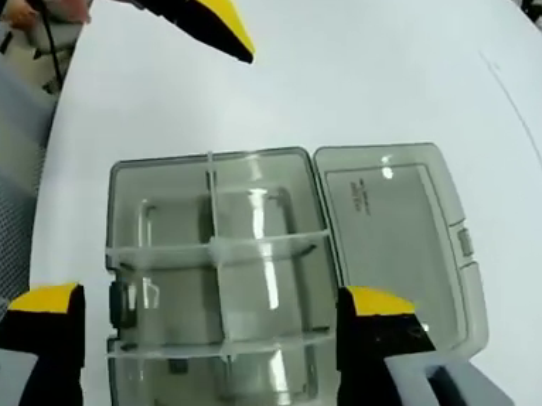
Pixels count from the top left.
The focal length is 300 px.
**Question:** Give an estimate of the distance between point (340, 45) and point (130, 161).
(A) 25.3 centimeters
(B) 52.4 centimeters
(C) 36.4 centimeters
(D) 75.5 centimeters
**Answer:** A

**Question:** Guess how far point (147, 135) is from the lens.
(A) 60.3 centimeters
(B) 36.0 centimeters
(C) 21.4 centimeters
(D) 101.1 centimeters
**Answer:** C

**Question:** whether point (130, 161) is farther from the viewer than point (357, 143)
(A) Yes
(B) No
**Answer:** B

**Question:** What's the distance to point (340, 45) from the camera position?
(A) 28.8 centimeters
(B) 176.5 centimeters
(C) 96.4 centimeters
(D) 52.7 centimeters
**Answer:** A

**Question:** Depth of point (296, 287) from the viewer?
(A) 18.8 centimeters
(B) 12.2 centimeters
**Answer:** A

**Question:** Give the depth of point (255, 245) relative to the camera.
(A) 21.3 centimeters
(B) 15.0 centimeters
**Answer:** B

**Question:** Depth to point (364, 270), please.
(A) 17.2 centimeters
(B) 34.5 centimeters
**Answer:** A

